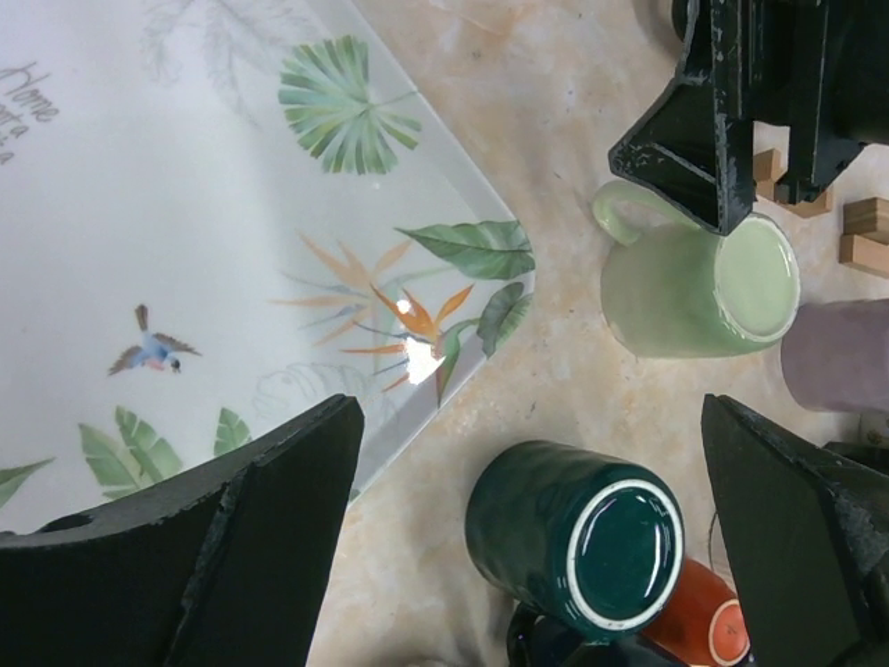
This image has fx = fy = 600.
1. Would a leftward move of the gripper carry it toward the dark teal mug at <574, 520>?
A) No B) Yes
A
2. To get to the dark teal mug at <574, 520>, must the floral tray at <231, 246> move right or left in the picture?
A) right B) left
A
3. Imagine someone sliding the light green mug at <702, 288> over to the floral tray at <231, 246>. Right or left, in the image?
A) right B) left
B
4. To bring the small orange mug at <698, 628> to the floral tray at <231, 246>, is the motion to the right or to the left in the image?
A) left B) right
A
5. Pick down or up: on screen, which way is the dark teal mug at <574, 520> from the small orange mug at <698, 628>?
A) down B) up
B
